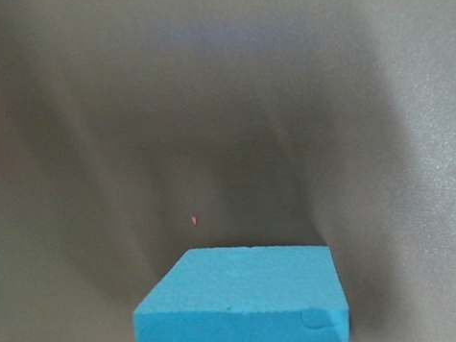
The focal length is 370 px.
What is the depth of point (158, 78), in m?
0.151
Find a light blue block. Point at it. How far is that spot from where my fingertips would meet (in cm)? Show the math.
Where the fingertips would meet: pixel (258, 340), depth ≈ 16.4 cm
Light blue block: pixel (243, 328), depth ≈ 10.0 cm
Ahead = object depth − fingertip depth = 10.0 − 16.4 = -6.4 cm
Right of the fingertips ≈ 0.0 cm
Down from the fingertips ≈ -2.7 cm
Total distance = √(ahead² + right² + down²) = √((-6.4)² + 0.0² + (-2.7)²) = 6.9 cm
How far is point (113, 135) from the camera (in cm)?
15.9
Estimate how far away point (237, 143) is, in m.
0.150
